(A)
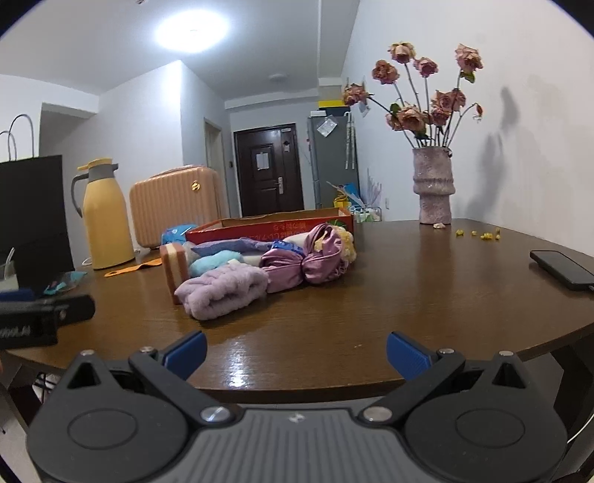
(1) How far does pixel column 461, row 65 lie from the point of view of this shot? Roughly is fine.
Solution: about 478 millimetres
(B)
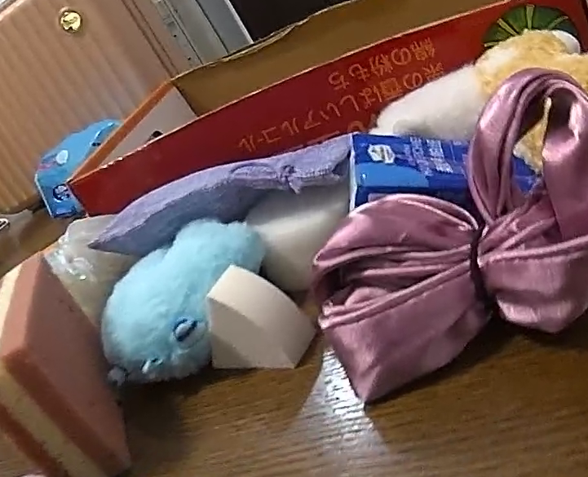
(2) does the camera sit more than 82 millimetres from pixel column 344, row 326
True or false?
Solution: true
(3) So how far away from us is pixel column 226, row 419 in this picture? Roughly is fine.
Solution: about 221 millimetres
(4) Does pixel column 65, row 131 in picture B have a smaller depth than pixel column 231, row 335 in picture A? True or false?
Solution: false
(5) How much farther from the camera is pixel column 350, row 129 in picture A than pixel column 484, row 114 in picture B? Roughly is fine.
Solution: 2852 millimetres
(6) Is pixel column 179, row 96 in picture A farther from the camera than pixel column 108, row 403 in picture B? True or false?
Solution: true
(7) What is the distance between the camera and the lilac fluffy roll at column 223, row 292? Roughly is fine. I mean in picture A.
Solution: about 281 millimetres
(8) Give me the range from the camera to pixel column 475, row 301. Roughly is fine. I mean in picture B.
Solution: about 187 millimetres
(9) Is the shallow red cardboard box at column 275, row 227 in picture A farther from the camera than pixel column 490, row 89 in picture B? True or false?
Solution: true
